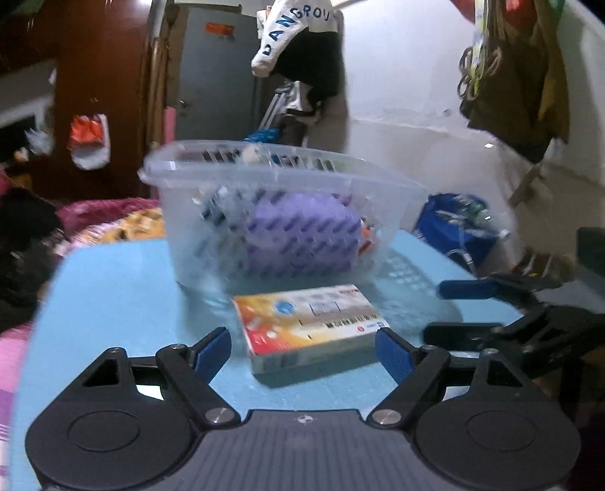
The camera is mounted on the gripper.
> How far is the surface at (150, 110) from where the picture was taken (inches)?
~76.3 in
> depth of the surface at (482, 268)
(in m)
~0.752 m
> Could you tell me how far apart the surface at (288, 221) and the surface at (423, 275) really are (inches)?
~9.0 in
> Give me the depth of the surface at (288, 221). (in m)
~0.258 m
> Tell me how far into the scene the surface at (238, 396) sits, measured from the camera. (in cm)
~18.2 cm
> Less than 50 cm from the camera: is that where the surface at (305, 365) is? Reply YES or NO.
YES
